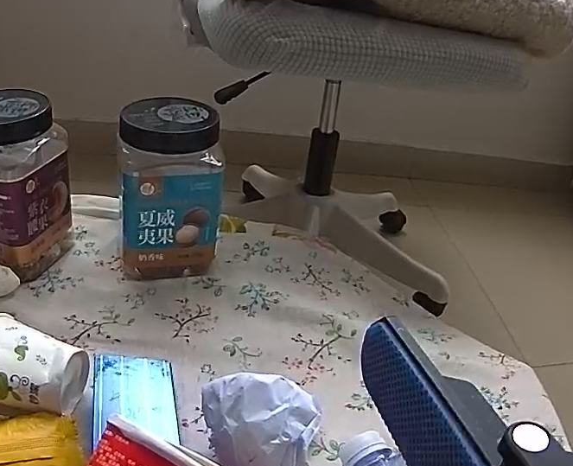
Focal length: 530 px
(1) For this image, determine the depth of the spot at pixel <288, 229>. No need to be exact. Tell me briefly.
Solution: The spot at pixel <288, 229> appears at a camera distance of 65 centimeters.
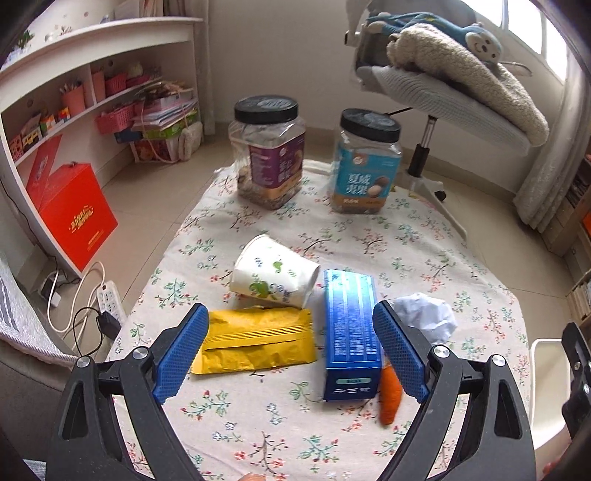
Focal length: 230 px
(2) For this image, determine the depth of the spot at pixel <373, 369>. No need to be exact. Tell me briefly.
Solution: The spot at pixel <373, 369> appears at a camera distance of 18 centimeters.
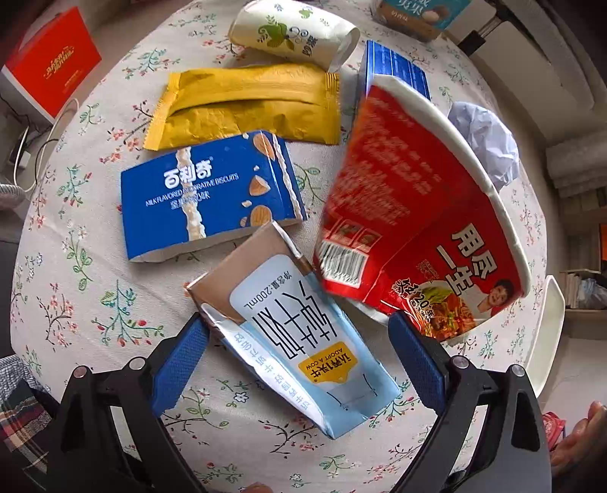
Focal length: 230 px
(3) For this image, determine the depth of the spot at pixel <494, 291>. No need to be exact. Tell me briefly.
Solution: The spot at pixel <494, 291> appears at a camera distance of 9 centimeters.
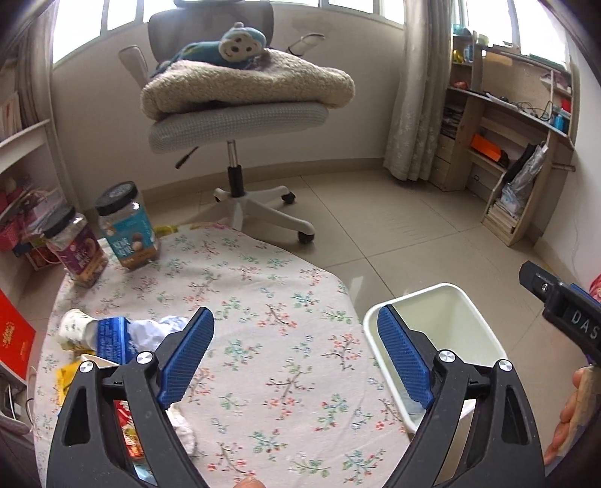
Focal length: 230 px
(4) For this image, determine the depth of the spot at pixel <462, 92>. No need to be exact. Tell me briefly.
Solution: The spot at pixel <462, 92> appears at a camera distance of 87 centimeters.
